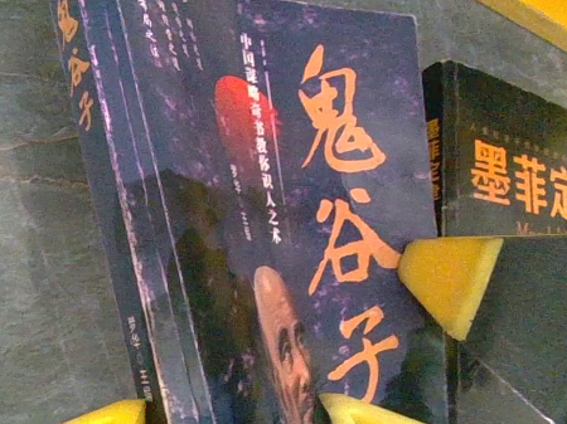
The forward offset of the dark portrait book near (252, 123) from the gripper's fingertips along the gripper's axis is 8.4 cm.
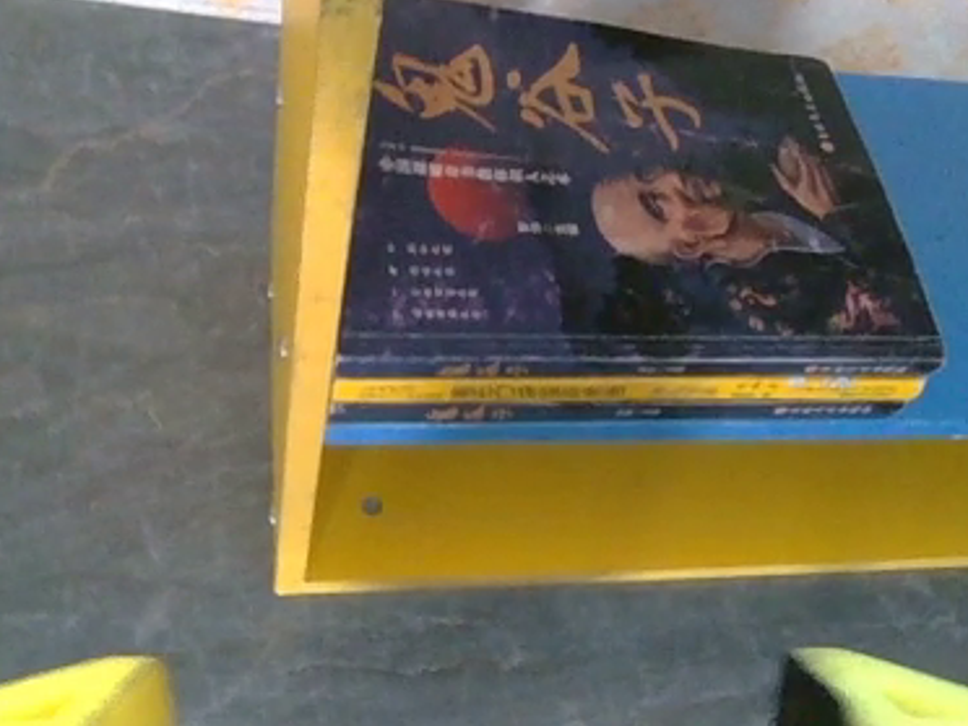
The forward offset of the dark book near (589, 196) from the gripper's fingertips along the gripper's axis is 27.1 cm.
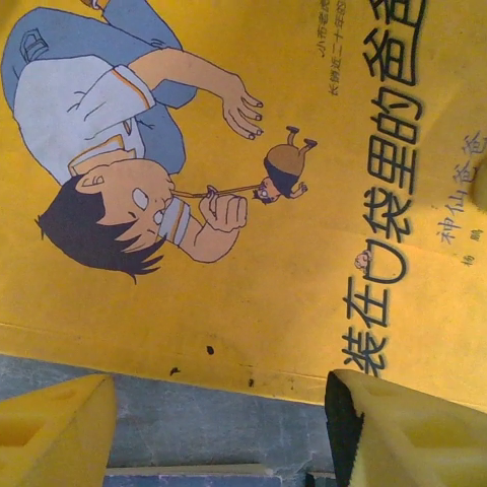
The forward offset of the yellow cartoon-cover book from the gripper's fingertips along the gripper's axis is 4.5 cm.
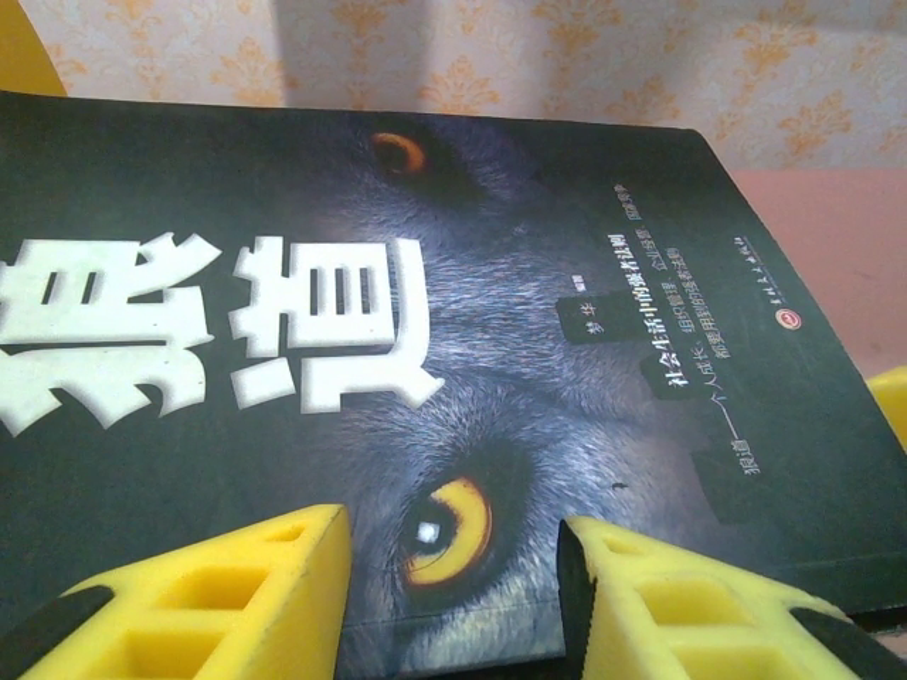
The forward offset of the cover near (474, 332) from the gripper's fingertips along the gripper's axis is 4.2 cm.
